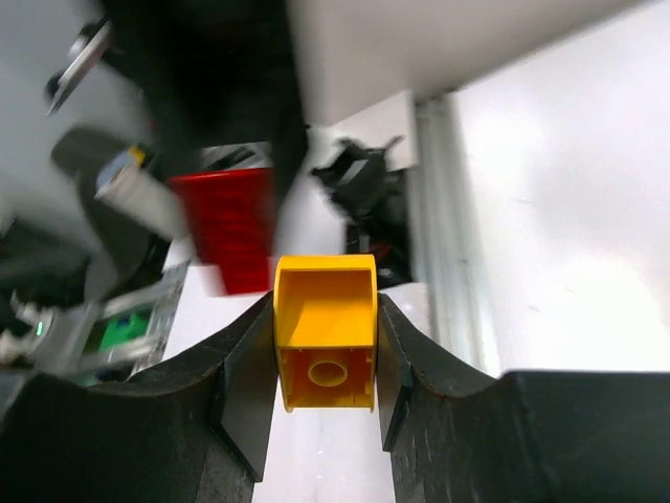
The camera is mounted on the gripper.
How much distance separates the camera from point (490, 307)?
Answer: Looks like 452 mm.
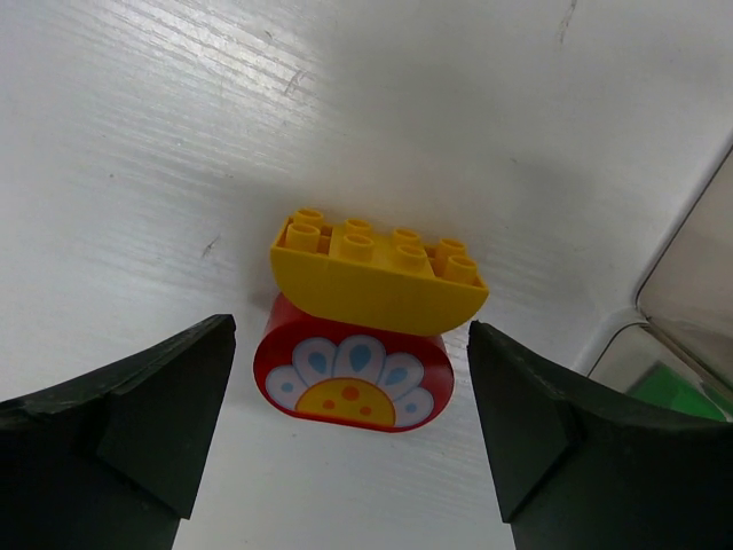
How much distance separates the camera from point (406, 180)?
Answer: Looks like 148 mm.
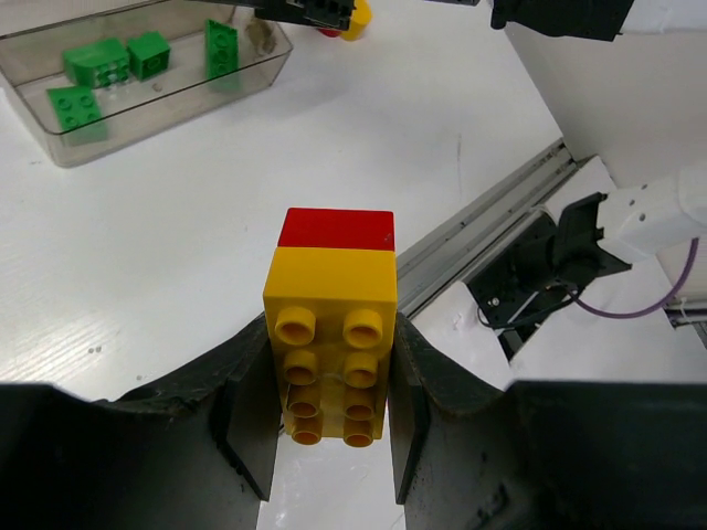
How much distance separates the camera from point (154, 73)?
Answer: Looks like 404 mm.
